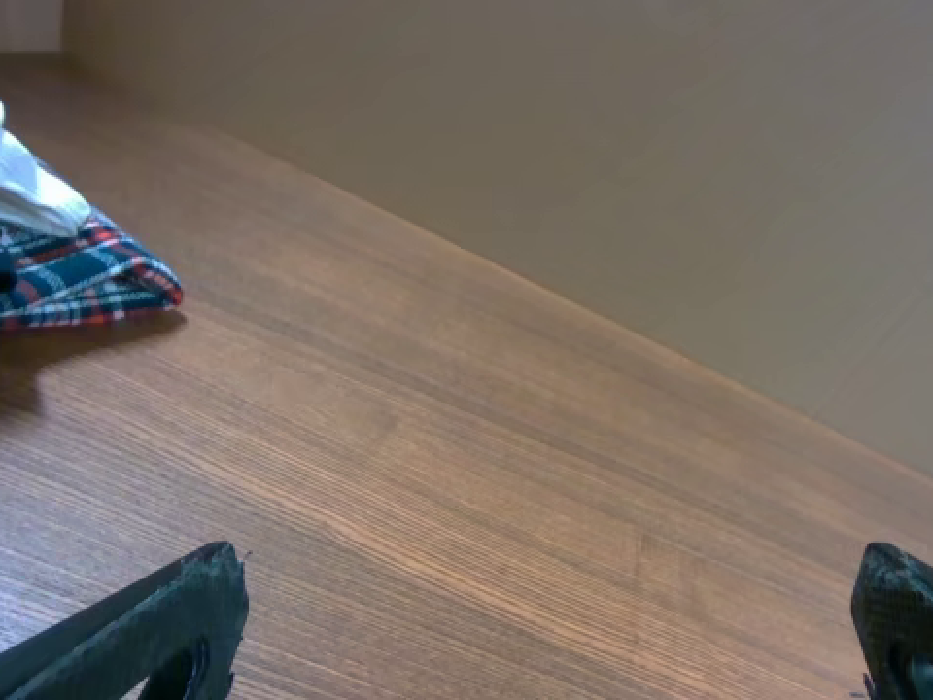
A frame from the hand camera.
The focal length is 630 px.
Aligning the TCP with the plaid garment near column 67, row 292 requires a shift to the left.
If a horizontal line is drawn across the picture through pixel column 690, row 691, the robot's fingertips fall above it.
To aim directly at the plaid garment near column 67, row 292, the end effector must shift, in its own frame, down.
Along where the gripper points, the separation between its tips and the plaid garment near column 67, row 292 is 0.216m.
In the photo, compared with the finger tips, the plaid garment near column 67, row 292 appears higher.
